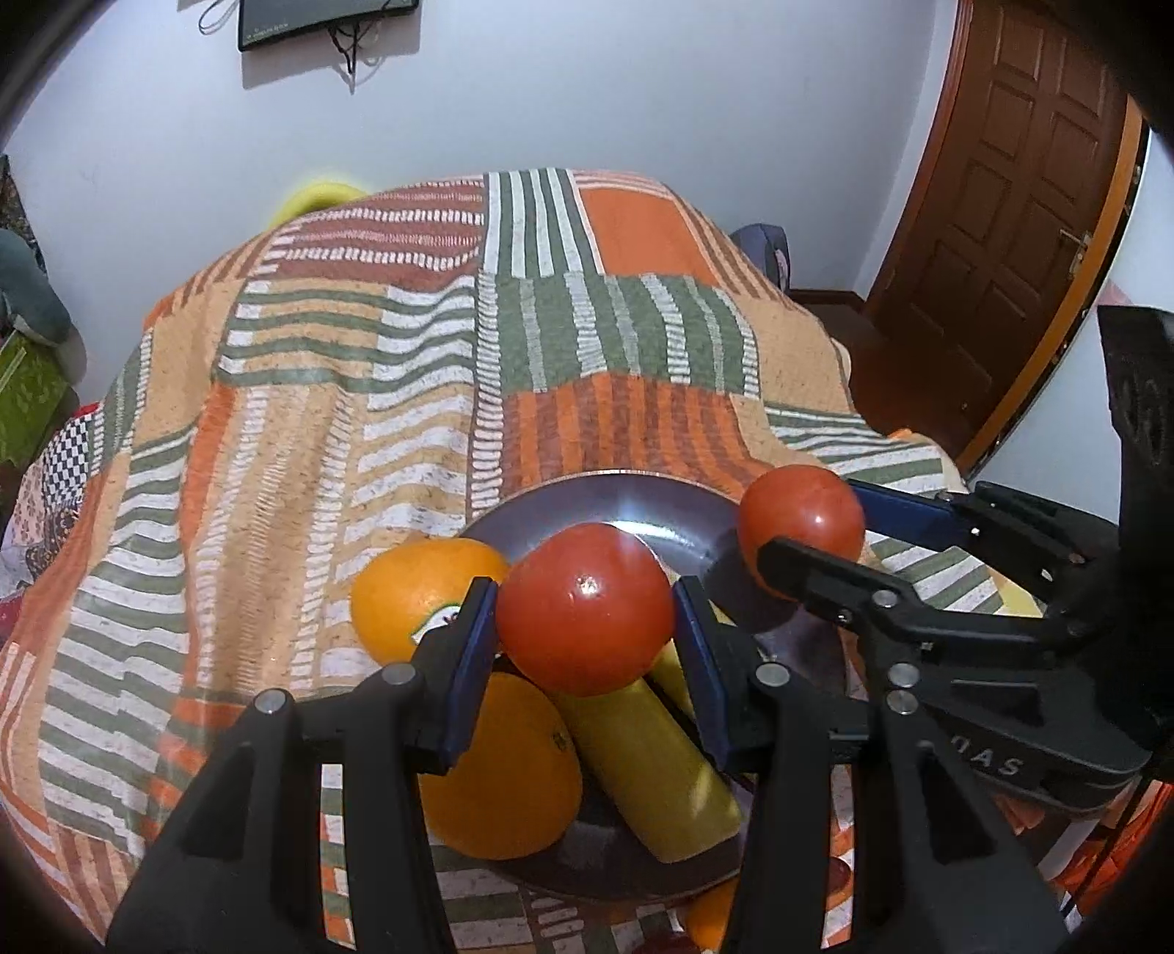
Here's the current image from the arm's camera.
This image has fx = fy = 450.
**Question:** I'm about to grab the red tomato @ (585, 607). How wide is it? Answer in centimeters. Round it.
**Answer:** 4 cm

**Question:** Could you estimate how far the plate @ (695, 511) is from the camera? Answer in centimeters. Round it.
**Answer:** 21 cm

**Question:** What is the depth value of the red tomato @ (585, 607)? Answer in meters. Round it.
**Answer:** 0.10 m

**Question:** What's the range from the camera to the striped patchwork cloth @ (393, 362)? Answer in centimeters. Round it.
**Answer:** 28 cm

